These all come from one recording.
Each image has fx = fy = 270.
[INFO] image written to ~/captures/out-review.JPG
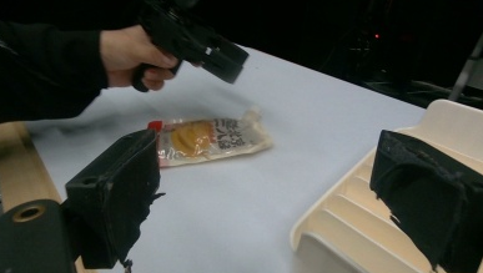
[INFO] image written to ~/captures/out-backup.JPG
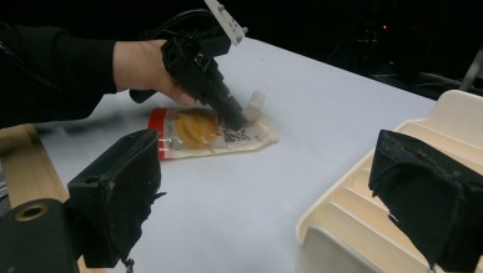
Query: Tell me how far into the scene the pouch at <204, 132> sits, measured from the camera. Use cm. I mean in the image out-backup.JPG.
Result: 34.2
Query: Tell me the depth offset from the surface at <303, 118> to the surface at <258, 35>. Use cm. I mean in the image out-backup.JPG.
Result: 122.2
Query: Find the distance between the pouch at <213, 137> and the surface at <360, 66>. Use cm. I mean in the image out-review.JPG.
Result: 182.4
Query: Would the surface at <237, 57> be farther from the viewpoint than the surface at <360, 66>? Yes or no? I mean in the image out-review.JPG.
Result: no
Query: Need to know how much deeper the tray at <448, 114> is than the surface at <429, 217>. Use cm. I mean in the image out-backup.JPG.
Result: 20.5
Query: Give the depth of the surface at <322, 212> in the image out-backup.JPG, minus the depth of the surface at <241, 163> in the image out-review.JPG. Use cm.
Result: -12.6
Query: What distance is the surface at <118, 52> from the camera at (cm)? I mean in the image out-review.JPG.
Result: 31.0
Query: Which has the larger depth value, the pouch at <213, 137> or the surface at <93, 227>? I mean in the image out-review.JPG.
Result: pouch at <213, 137>
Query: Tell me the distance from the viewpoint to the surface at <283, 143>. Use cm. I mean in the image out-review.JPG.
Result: 36.9
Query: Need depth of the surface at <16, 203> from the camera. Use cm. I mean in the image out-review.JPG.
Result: 28.6
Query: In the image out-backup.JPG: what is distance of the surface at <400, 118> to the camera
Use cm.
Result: 39.5
